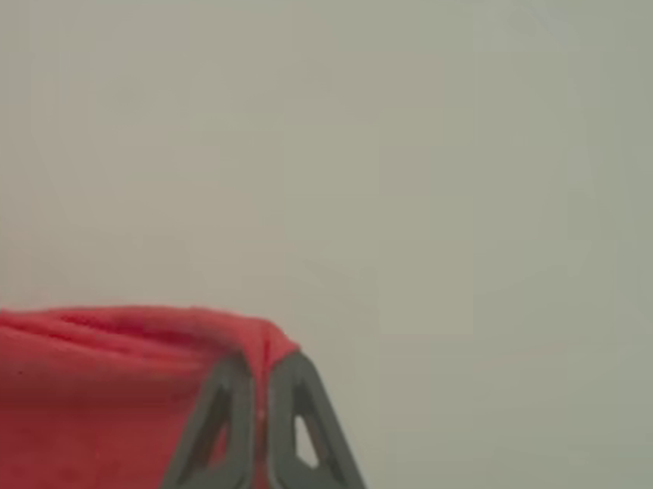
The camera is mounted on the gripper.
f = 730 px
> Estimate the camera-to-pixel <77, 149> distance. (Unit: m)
0.263
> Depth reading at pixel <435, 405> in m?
0.266
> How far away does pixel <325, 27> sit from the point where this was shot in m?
0.246
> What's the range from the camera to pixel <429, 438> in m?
0.269
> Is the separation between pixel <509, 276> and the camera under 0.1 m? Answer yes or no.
no
